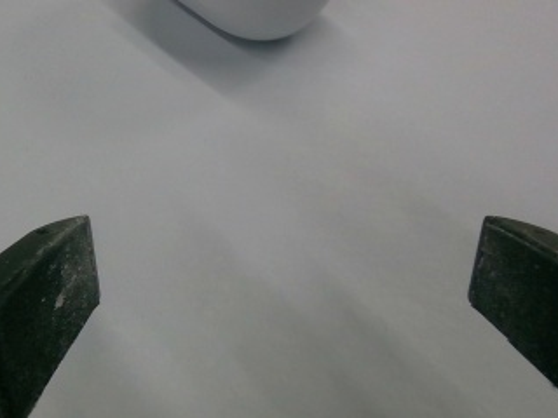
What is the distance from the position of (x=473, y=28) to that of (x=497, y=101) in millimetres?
59

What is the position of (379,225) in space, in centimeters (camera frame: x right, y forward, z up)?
(3.9, 15.2, -0.7)

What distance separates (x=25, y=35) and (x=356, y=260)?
226 mm

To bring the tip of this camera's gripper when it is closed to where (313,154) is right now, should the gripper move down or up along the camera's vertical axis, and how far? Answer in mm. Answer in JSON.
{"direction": "up", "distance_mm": 31}

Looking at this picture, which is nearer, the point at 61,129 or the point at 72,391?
the point at 72,391

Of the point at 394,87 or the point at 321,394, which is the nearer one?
the point at 321,394

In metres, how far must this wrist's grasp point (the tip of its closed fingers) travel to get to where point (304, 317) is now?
0.038

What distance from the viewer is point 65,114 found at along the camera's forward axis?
179 millimetres

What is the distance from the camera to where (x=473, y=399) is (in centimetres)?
12.1

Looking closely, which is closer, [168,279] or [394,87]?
[168,279]

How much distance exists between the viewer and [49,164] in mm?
163

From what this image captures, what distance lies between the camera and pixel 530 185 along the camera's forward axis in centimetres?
16.5

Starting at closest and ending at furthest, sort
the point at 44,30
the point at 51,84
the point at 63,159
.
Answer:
the point at 63,159, the point at 51,84, the point at 44,30

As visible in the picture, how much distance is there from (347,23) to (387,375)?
0.188 m

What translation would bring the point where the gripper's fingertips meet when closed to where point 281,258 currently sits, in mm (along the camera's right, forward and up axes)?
(0, 31, -12)

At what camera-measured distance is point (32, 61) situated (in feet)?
0.653

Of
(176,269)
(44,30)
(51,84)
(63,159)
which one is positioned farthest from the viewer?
(44,30)

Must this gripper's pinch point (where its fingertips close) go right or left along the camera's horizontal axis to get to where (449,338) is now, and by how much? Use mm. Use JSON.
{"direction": "right", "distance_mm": 56}

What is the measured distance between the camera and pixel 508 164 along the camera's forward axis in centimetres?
17.0

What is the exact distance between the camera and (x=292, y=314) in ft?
0.435

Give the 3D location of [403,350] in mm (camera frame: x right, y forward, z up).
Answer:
(41, 128, -47)

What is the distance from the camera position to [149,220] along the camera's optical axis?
15.0cm

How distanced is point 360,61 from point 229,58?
0.070 meters

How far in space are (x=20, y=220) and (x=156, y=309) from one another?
0.235ft

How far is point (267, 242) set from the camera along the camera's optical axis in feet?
0.481

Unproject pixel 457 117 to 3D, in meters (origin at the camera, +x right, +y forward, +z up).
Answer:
(0.084, 0.184, 0.043)

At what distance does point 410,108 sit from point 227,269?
117 mm
